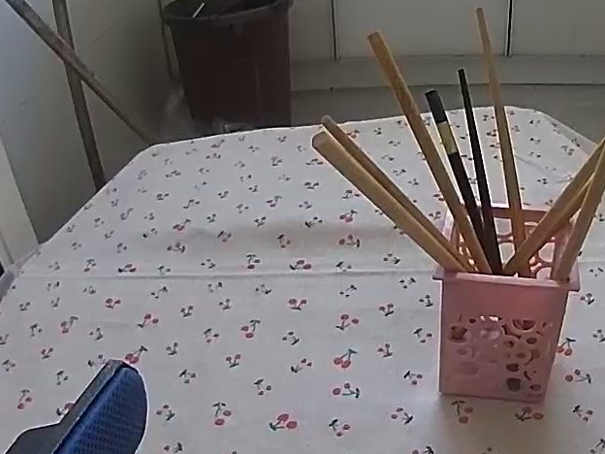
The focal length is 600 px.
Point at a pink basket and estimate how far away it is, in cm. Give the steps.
Pixel: (500, 328)
Edges: (441, 316), (564, 312)
Apparent span = √((564 − 441)² + (316 − 312)²) = 123 px
True span ≈ 6.8 cm
Distance from the camera = focal length × true span ÷ apparent span = 600 × 6.8 ÷ 123 = 33.2 cm
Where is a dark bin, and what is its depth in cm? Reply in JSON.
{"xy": [232, 34], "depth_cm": 102.2}
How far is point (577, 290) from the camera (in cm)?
43.8
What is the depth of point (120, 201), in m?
0.568
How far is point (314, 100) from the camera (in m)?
1.370
